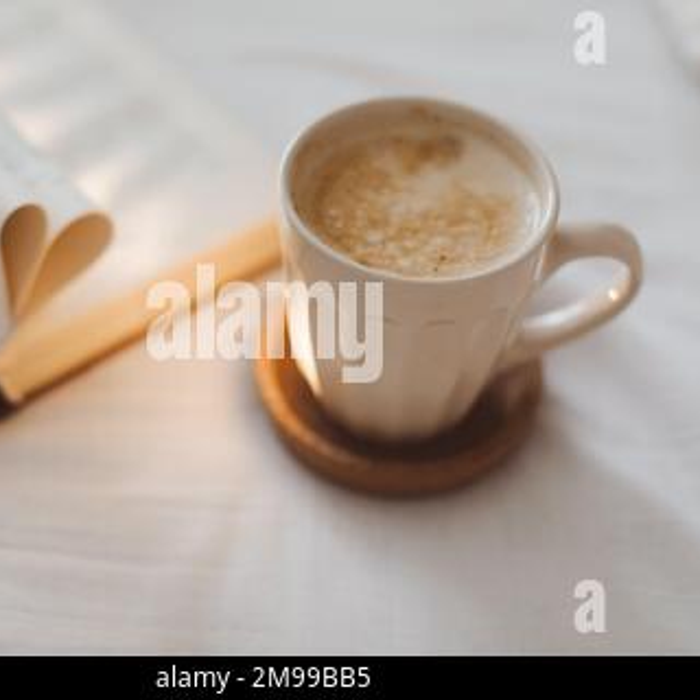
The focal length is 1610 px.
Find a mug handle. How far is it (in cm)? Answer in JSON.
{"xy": [587, 305], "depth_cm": 51.1}
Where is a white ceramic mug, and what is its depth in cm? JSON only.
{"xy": [442, 309], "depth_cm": 46.4}
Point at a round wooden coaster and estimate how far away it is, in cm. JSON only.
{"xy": [401, 460], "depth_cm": 51.7}
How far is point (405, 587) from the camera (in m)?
0.500
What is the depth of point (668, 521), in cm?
51.3
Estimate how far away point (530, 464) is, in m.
0.526
